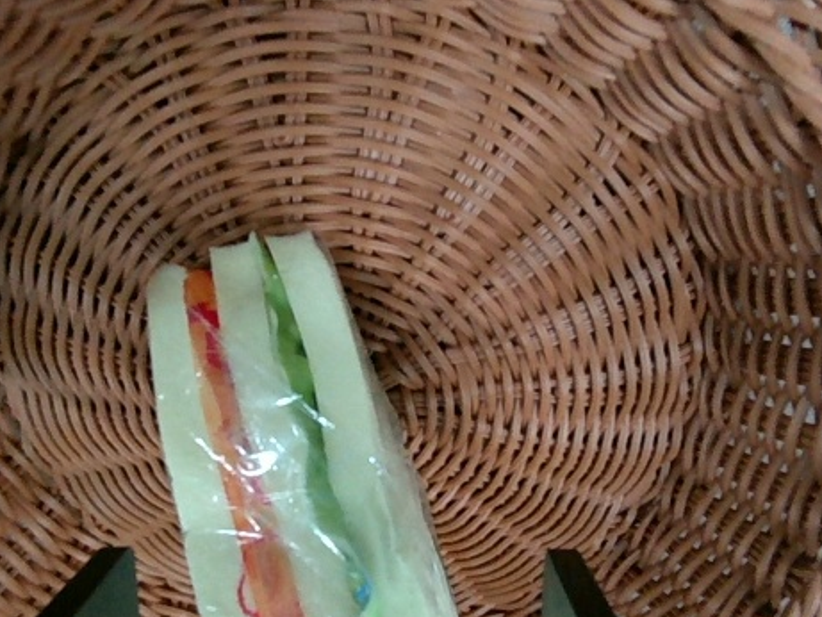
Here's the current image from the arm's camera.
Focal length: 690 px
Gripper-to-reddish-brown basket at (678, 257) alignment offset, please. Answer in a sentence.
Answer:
Shift 0.089 metres right and 0.069 metres up.
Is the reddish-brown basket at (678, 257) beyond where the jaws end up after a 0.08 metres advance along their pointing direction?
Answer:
no
